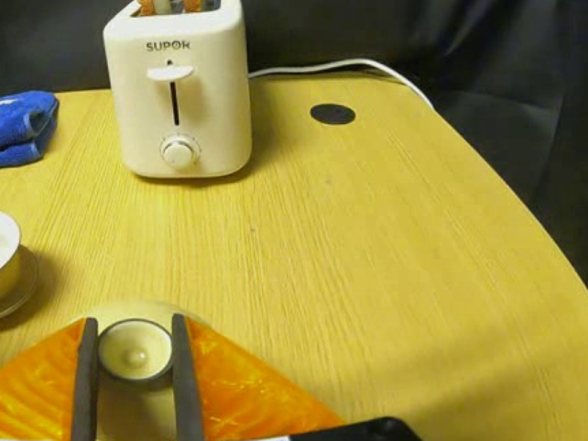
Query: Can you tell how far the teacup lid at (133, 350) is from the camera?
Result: 5.3 in
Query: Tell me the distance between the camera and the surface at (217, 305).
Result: 11.5 in
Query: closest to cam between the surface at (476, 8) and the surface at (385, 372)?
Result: the surface at (385, 372)
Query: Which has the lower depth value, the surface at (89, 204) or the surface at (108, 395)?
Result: the surface at (108, 395)
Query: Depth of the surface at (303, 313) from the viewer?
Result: 11.5 in
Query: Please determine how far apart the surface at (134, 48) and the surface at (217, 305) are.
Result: 9.2 in
